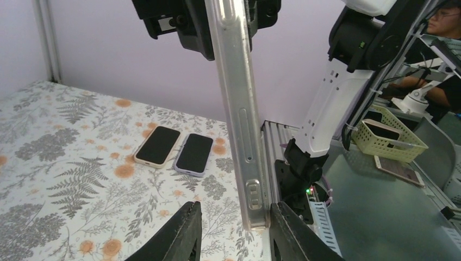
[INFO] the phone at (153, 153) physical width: 81 mm
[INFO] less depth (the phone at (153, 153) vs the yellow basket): the phone
